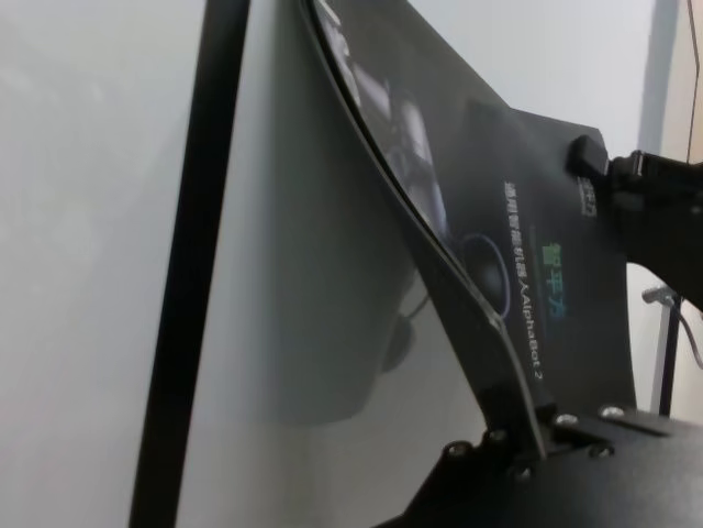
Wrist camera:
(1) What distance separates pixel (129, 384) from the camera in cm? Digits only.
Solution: 22.4
